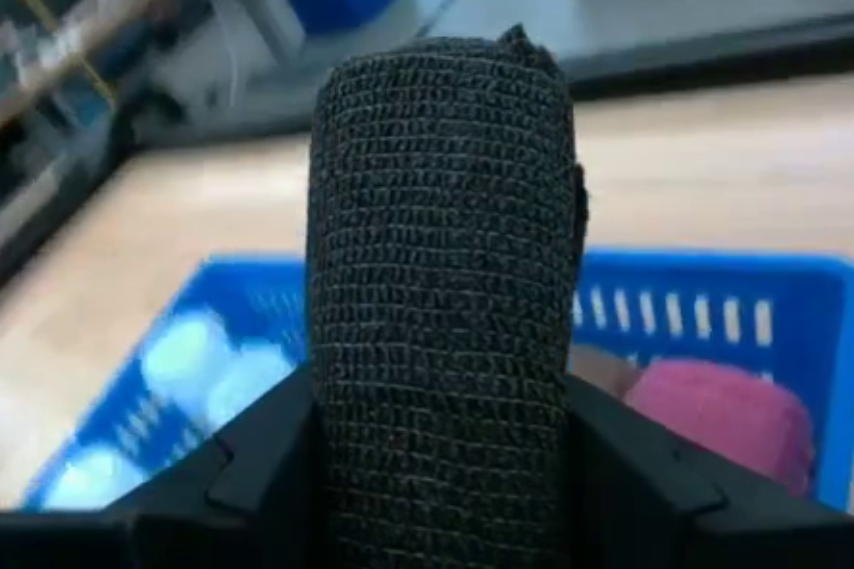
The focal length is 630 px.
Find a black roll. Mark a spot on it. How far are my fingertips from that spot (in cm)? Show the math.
Where the fingertips would meet: pixel (419, 383), depth ≈ 10.9 cm
Black roll: pixel (447, 275), depth ≈ 8.3 cm
Forward = object depth - fingertip depth = 8.3 - 10.9 = -2.6 cm
Right of the fingertips ≈ 0.1 cm
Down from the fingertips ≈ -1.9 cm
Straight-line distance = √(forward² + right² + down²) = √((-2.6)² + 0.1² + (-1.9)²) = 3.2 cm
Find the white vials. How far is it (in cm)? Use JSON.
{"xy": [193, 362], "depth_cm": 23.0}
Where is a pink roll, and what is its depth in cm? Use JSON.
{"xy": [712, 418], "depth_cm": 13.1}
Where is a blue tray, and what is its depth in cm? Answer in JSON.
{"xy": [762, 295], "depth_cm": 15.1}
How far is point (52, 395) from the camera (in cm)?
38.3
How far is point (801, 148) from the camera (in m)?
0.238
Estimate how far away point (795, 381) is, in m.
0.155
